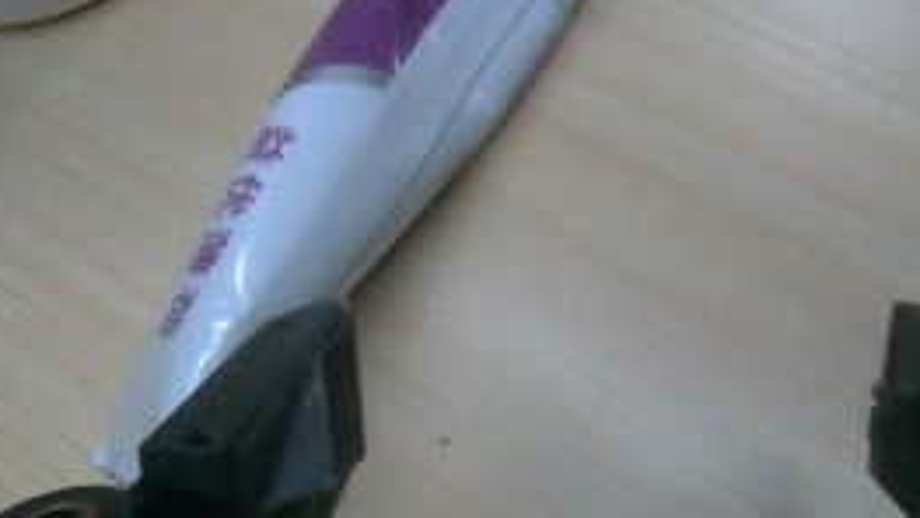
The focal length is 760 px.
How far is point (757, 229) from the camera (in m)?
0.15
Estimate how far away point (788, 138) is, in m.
0.16
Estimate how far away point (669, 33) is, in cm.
17.2
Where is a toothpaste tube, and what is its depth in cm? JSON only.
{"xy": [439, 33], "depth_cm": 14.2}
